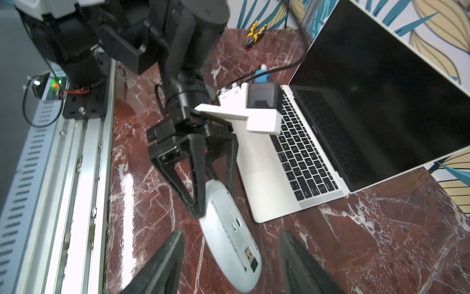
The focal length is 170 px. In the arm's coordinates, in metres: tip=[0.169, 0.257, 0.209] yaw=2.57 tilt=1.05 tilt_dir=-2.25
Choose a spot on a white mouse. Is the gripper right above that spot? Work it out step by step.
White mouse: pixel (230, 243)
Spot straight below the gripper: (215, 247)
Gap right in the picture ~ 0.015 m
Gap up in the picture ~ 0.004 m
Picture right, in the arm's axes = (cos(yaw), sin(yaw)) = (cos(2.57), sin(2.57)) = (-0.841, 0.541)
Picture up, in the arm's axes = (-sin(yaw), cos(yaw)) = (-0.541, -0.841)
Move = gap right * picture right + gap up * picture up = 0.015 * (-0.841, 0.541) + 0.004 * (-0.541, -0.841) = (-0.015, 0.005) m
Target = tip + move = (0.169, 0.257) + (-0.015, 0.005) = (0.154, 0.262) m
Length of the move = sqrt((-0.015)**2 + 0.005**2) = 0.016 m
Lined up (within 0.02 m)? 0.016 < 0.02, so yes
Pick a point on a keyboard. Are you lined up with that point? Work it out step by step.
Keyboard: pixel (309, 176)
Spot straight below the gripper: (215, 247)
Gap right in the picture ~ 0.201 m
Gap up in the picture ~ 0.132 m
Picture right, in the arm's axes = (cos(yaw), sin(yaw)) = (cos(2.57), sin(2.57)) = (-0.841, 0.541)
Picture up, in the arm's axes = (-sin(yaw), cos(yaw)) = (-0.541, -0.841)
Move = gap right * picture right + gap up * picture up = 0.201 * (-0.841, 0.541) + 0.132 * (-0.541, -0.841) = (-0.240, -0.002) m
Target = tip + move = (0.169, 0.257) + (-0.240, -0.002) = (-0.071, 0.255) m
Length of the move = sqrt((-0.240)**2 + (-0.002)**2) = 0.240 m
Lined up (within 0.02 m)? 0.240 >= 0.02, so no
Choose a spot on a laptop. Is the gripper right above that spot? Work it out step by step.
Laptop: pixel (376, 113)
Spot straight below the gripper: (215, 247)
Gap right in the picture ~ 0.258 m
Gap up in the picture ~ 0.187 m
Picture right, in the arm's axes = (cos(yaw), sin(yaw)) = (cos(2.57), sin(2.57)) = (-0.841, 0.541)
Picture up, in the arm's axes = (-sin(yaw), cos(yaw)) = (-0.541, -0.841)
Move = gap right * picture right + gap up * picture up = 0.258 * (-0.841, 0.541) + 0.187 * (-0.541, -0.841) = (-0.318, -0.018) m
Target = tip + move = (0.169, 0.257) + (-0.318, -0.018) = (-0.149, 0.239) m
Length of the move = sqrt((-0.318)**2 + (-0.018)**2) = 0.319 m
Lined up (within 0.02 m)? 0.319 >= 0.02, so no
